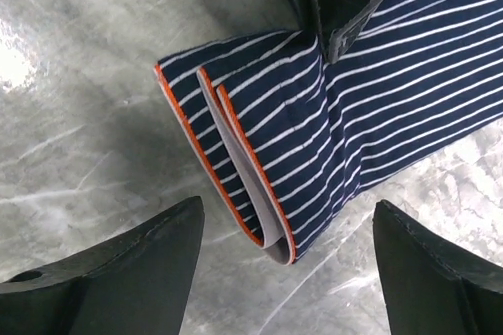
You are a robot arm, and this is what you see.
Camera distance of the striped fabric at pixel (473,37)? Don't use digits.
Seventeen centimetres.
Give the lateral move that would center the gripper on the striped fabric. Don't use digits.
Right by eight centimetres.
